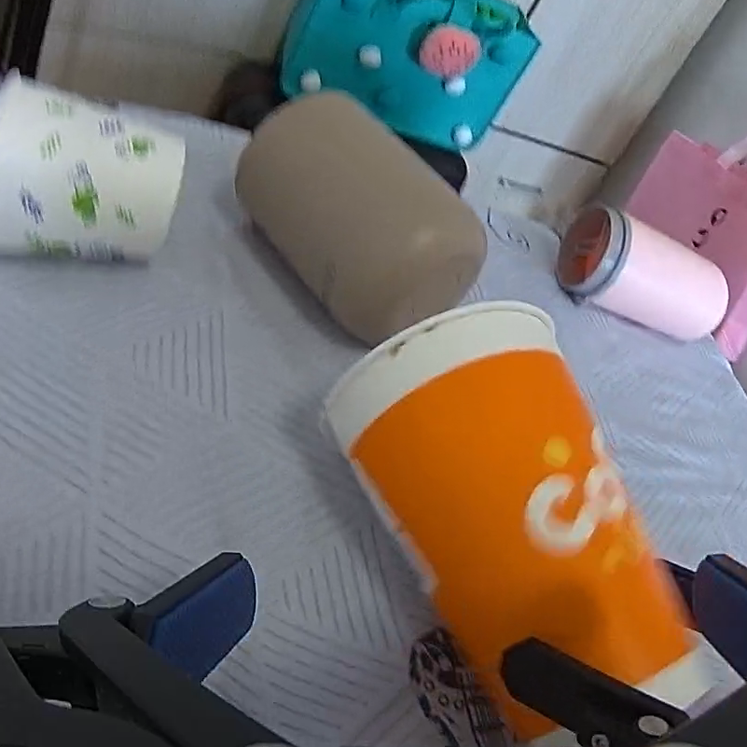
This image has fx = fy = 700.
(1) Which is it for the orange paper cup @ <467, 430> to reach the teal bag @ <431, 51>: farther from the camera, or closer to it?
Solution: farther
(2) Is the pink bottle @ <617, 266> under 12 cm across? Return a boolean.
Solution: True
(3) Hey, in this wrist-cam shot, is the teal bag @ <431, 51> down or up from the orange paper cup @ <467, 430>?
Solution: up
